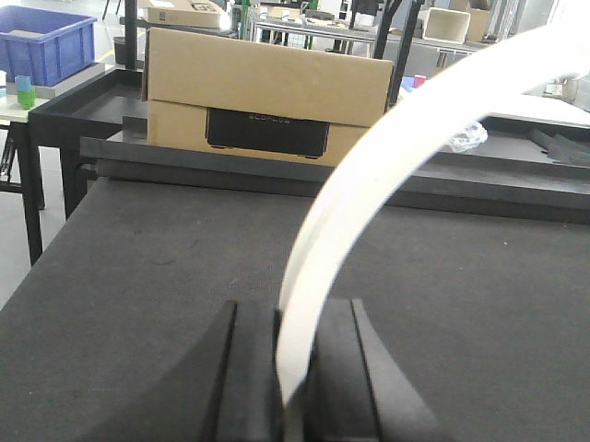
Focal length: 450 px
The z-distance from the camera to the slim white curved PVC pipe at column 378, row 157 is 8 centimeters.
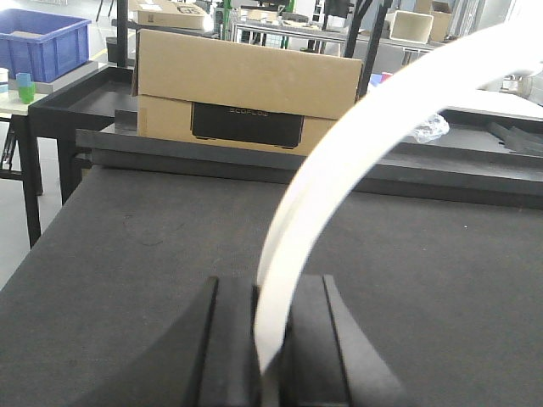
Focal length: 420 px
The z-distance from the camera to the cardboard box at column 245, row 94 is 87 centimeters.
